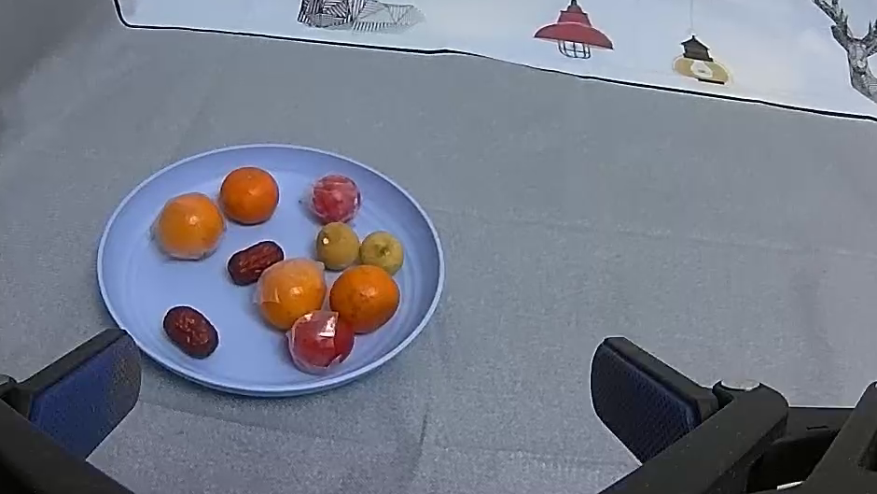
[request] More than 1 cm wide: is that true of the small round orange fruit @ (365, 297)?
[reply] yes
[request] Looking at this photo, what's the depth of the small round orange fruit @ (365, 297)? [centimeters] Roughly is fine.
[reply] 36 cm or so.
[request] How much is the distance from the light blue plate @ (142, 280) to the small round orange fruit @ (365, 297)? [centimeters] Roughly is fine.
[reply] roughly 13 cm
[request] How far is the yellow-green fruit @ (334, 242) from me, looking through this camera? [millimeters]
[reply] Around 405 mm.
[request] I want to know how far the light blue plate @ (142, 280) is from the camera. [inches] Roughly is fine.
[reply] Close to 15 in.
